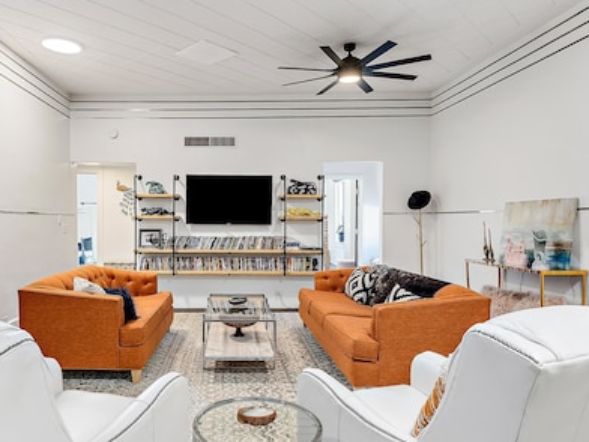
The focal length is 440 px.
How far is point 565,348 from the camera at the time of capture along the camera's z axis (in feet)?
3.62

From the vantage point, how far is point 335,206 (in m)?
9.62

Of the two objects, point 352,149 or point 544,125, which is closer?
point 544,125

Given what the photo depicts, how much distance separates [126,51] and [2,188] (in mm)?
2020

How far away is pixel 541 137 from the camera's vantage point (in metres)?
4.73

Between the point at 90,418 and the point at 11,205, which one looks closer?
the point at 90,418

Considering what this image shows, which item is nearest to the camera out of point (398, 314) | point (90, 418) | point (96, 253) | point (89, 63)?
point (90, 418)

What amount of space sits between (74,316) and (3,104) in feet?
8.65

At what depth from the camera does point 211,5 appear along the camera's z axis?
3.80 m

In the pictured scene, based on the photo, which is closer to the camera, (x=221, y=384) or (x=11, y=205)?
(x=221, y=384)

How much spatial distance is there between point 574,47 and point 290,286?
4233mm

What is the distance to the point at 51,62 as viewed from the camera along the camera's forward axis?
491 cm

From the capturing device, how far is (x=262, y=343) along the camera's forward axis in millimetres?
3977

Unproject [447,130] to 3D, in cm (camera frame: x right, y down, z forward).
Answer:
(211, -129, 661)

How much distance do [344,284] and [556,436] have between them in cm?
428

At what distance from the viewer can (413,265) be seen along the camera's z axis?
23.1ft

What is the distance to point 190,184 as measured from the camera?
255 inches

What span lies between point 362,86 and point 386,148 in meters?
2.10

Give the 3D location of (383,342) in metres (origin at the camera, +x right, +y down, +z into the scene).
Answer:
(0.62, 0.87, 3.26)

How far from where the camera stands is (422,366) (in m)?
2.23

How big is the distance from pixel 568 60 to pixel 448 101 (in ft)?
7.23

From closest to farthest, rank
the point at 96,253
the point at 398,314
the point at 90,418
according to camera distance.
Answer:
the point at 90,418
the point at 398,314
the point at 96,253

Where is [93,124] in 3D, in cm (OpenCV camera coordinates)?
(-307, -148, 630)
